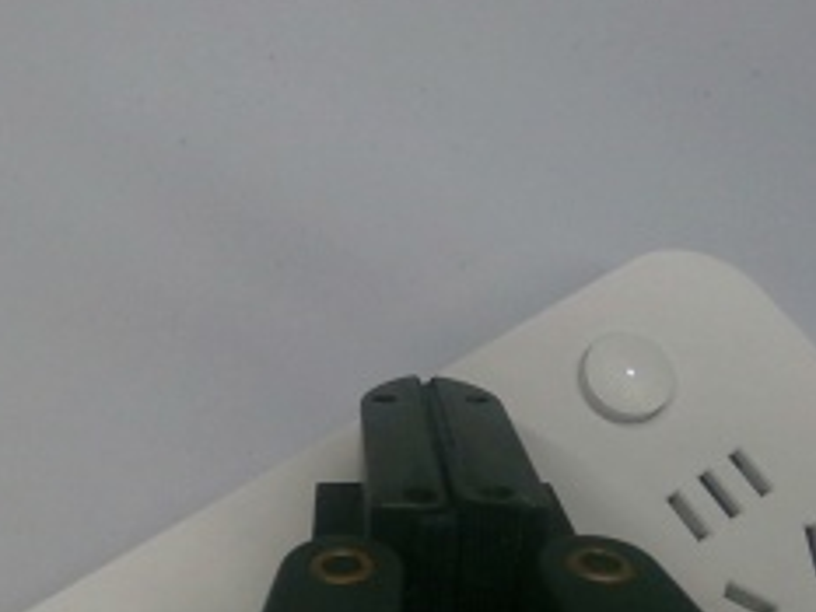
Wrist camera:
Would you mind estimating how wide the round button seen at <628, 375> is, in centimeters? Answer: Looks like 1.5 centimeters.
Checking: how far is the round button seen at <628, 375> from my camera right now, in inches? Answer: About 4.5 inches.
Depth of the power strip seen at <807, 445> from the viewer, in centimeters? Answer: About 11.4 centimeters from the camera.
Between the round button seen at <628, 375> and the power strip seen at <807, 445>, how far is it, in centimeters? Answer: Just about 2.8 centimeters.
